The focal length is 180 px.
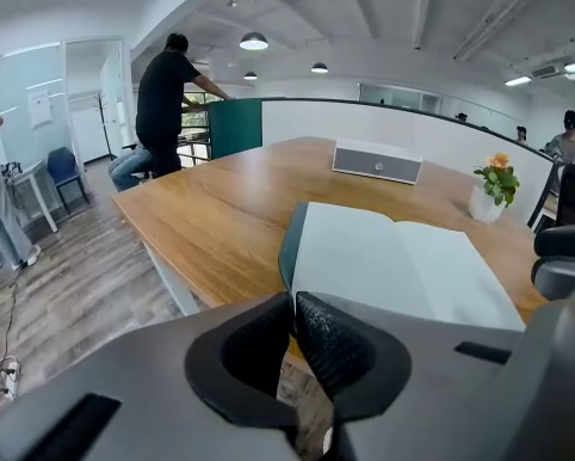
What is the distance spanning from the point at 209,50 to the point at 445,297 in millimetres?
6038

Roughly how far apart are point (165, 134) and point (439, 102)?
6141 millimetres

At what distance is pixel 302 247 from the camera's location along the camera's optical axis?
0.223m

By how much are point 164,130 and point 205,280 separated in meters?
1.371

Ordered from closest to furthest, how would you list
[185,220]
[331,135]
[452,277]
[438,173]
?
[452,277]
[185,220]
[438,173]
[331,135]

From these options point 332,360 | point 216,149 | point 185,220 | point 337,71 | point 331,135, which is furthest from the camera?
point 337,71

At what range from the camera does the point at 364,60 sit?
3424mm

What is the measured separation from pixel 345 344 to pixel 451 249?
10.07 inches

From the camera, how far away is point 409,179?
1.417 ft

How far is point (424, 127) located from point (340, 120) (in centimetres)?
44.2

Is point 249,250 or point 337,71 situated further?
point 337,71

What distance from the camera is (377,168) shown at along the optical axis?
441mm

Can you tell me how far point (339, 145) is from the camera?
1.437ft

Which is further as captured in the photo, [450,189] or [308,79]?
[308,79]

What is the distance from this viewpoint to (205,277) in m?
0.186

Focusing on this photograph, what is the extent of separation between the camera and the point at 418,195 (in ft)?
1.270

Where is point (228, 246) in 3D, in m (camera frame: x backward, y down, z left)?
(-0.227, 0.021, 0.075)

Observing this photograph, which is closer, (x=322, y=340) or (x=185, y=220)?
(x=322, y=340)

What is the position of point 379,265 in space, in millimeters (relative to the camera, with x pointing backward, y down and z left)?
(-190, 41, -103)

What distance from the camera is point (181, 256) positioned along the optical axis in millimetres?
207

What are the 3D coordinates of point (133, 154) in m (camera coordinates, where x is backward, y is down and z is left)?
(-1.466, -0.755, 1.649)

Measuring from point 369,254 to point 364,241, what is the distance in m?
0.025

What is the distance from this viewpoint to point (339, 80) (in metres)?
4.005
